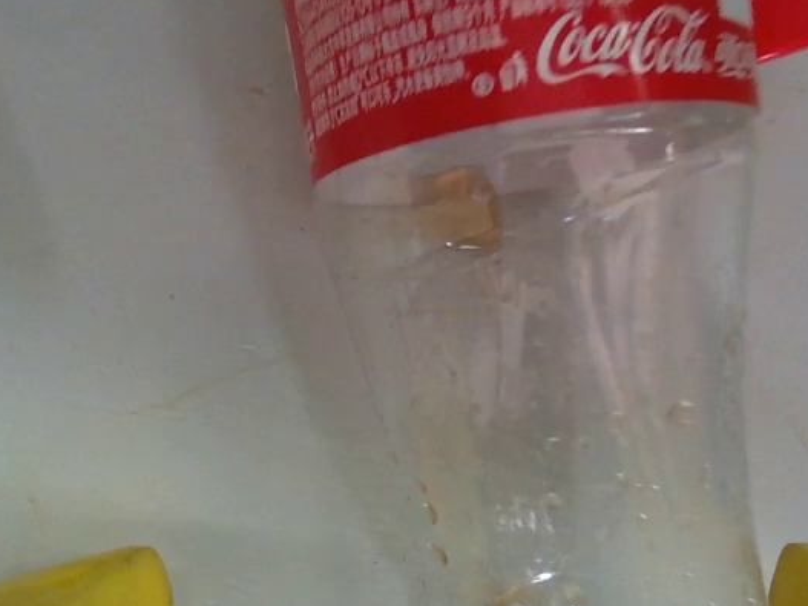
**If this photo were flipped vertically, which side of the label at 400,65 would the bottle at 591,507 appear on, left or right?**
right

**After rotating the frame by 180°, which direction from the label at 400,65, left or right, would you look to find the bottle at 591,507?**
left

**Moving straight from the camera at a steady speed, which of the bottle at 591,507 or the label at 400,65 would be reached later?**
the bottle

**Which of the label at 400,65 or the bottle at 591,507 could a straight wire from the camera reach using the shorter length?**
the label

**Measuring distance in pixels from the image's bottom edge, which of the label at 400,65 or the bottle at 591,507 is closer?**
the bottle

